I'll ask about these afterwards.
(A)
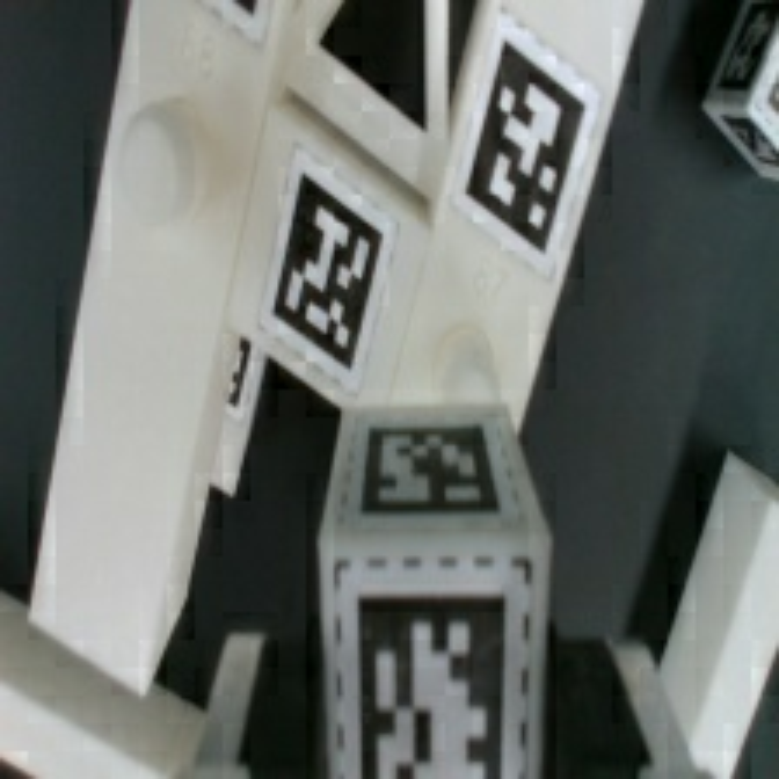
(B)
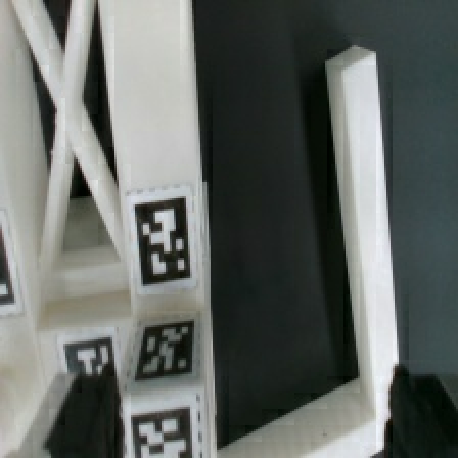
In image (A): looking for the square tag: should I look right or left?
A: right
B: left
A: right

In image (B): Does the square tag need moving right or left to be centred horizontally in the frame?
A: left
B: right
B: right

